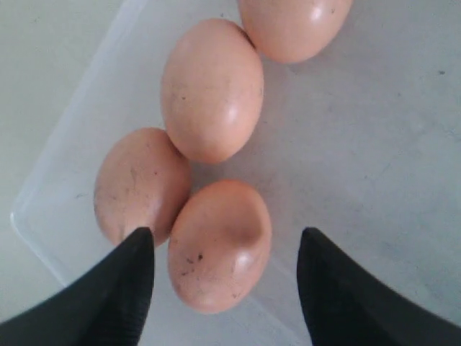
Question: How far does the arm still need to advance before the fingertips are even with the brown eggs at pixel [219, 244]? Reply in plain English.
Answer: In the gripper's forward direction, the gap from the tips to the brown eggs at pixel [219, 244] measures 11 mm.

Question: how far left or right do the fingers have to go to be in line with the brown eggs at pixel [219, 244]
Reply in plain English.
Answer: The horizontal offset in the image from the tool tip to the brown eggs at pixel [219, 244] is 3 mm to the left.

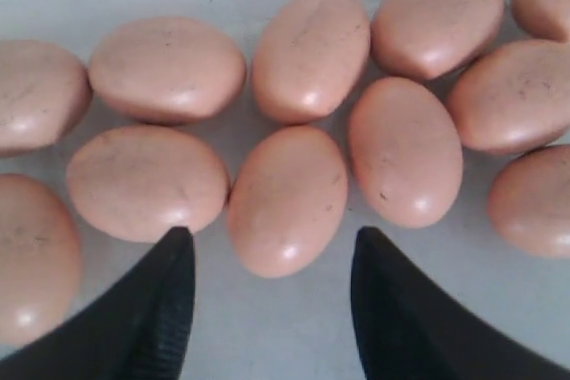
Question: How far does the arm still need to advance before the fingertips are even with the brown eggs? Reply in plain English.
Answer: In the gripper's forward direction, the gap from the tips to the brown eggs measures 44 mm.

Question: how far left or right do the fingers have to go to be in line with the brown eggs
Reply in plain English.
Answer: The horizontal offset in the image from the tool tip to the brown eggs is 4 mm to the right.

